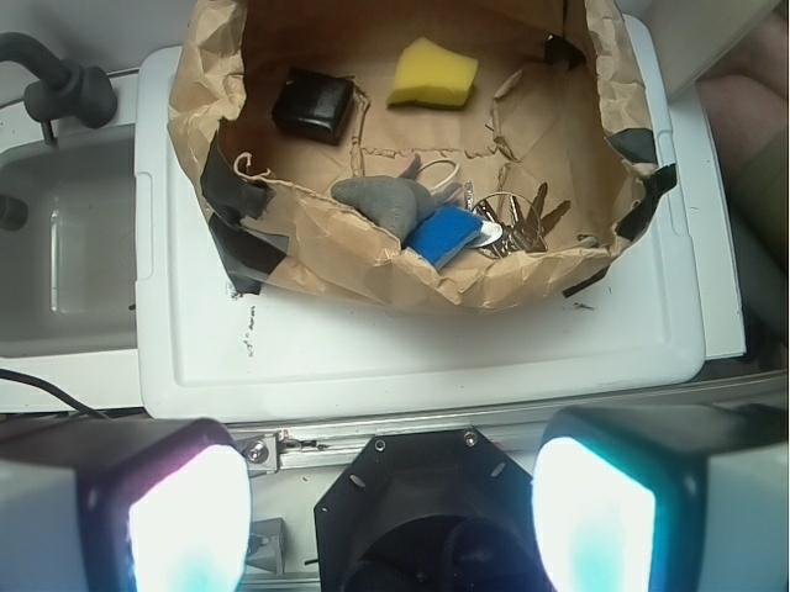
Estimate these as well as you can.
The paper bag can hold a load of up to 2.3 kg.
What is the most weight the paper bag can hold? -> 2.3 kg
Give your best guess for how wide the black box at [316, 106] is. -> 0.05m
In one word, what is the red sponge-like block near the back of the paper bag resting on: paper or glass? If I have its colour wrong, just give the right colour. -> Yellow
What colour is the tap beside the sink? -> Dark grey
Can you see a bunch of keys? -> Yes, there are keys.
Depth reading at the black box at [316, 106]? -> 0.28m
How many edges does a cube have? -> A cube has twelve edges.
